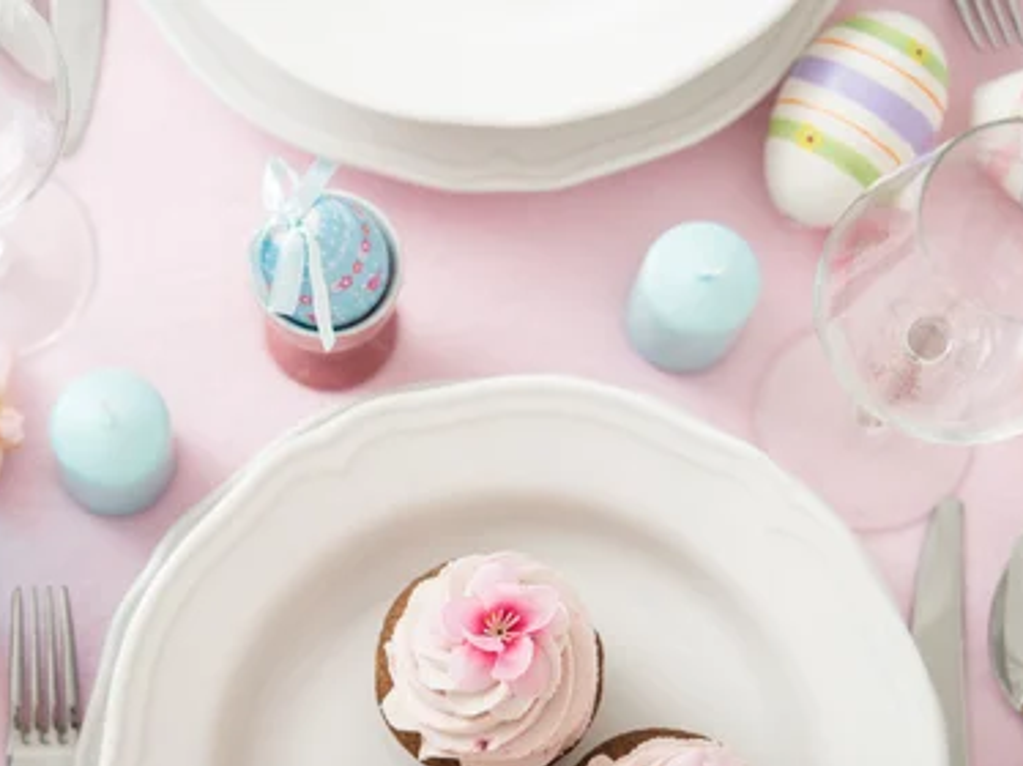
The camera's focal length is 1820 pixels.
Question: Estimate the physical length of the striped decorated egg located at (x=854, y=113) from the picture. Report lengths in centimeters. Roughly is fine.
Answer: Approximately 7 cm

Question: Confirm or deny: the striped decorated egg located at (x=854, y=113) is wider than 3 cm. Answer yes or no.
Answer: Yes

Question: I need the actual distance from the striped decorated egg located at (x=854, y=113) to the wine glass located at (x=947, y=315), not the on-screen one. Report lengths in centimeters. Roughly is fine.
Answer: Approximately 8 cm

